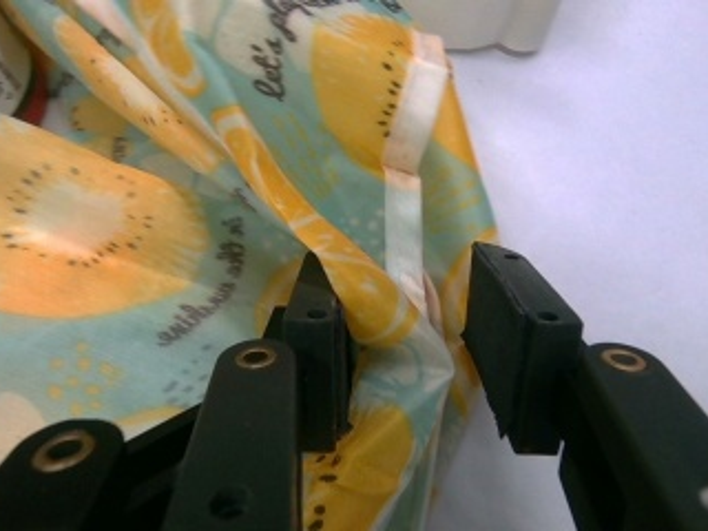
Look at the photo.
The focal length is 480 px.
Query: between the bag at column 67, row 222 and the spot at pixel column 565, row 379 which is further from camera
Result: The bag at column 67, row 222.
Query: Which one is more in the foreground, the spot at pixel column 118, row 191 or the spot at pixel column 335, row 467?
Result: The spot at pixel column 335, row 467.
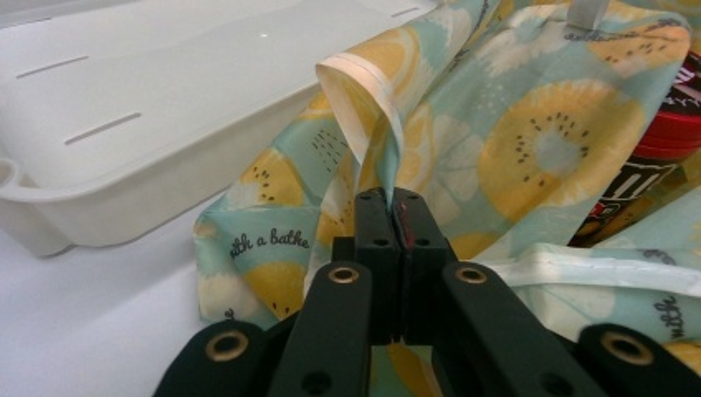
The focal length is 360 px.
Query: between the spot at pixel column 104, row 153 and the spot at pixel column 455, row 358 which is further from camera
Result: The spot at pixel column 104, row 153.
Query: Which one is more in the foreground, the spot at pixel column 52, row 371 or the spot at pixel column 653, row 273?
Result: The spot at pixel column 653, row 273.
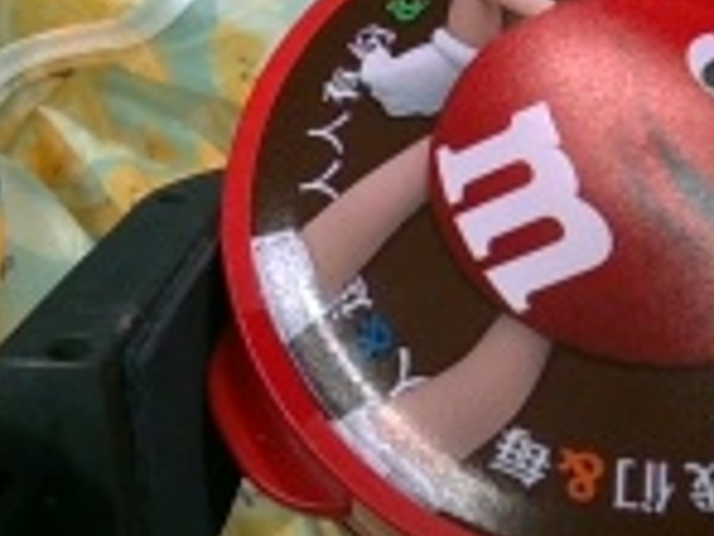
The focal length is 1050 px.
Query: between the spot at pixel column 233, row 2 and the spot at pixel column 412, row 45 which is further from camera
Result: The spot at pixel column 233, row 2.
